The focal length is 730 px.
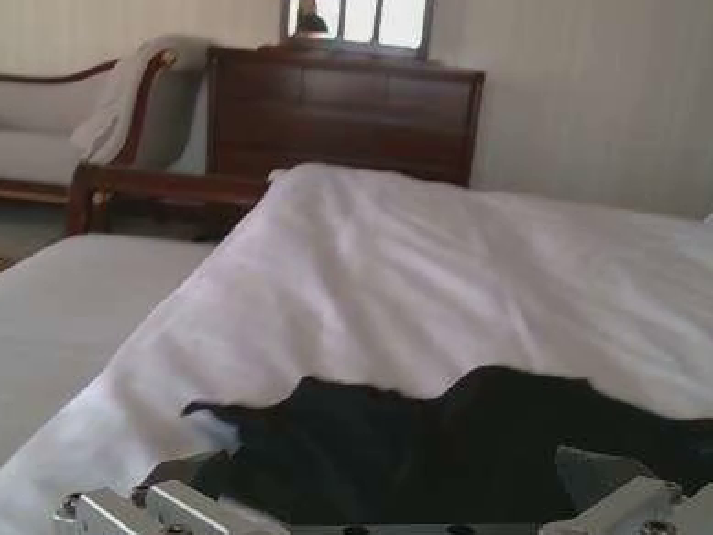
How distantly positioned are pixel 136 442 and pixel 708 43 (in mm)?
3640

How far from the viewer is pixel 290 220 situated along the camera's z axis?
3.898ft

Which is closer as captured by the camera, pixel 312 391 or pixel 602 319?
pixel 312 391

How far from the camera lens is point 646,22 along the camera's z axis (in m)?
3.406

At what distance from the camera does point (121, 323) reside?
3.725 feet

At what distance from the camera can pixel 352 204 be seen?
1.333 metres

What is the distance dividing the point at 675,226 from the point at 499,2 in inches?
87.84

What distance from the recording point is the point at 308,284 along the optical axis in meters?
0.845

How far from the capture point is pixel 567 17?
3.421 m

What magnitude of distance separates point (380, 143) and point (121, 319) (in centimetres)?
212.8

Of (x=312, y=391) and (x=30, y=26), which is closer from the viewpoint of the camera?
(x=312, y=391)

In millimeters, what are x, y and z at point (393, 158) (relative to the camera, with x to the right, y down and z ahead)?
(159, -469, 3147)

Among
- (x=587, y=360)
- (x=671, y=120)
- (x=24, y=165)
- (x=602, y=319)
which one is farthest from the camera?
(x=671, y=120)

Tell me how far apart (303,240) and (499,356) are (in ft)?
1.432

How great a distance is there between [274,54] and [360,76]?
0.373 metres

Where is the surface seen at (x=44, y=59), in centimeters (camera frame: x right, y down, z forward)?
(-153.2, -102.2, 357.8)

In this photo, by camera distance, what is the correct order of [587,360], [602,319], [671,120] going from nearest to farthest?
[587,360]
[602,319]
[671,120]

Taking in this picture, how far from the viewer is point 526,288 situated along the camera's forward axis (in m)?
0.910

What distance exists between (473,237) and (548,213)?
1.069 ft

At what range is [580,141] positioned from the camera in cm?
356.6

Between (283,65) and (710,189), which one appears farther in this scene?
(710,189)

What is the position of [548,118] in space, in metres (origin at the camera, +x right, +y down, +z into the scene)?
(0.937, -0.725, 3.545)

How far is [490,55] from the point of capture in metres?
3.483
